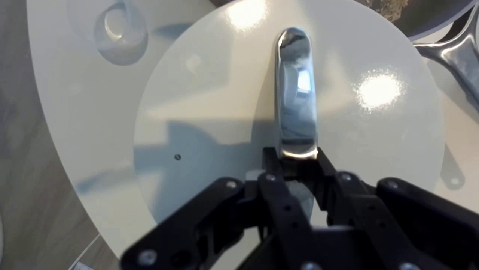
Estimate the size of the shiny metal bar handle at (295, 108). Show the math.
True size ≈ 7.8 cm
Edge pixels: (292, 27), (298, 159)
Size in the image = √((298 - 292)² + (159 - 27)²) = 132 px
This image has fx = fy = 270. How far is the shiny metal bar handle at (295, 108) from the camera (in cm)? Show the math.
Depth = focal length × true size / size in the image = 270 × 7.8 / 132 = 16.0 cm
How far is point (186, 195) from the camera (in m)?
0.188
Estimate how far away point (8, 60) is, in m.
1.146
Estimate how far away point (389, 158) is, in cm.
18.9
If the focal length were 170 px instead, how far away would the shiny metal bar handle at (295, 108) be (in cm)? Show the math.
Depth = focal length × true size / size in the image = 170 × 7.8 / 132 = 10.0 cm
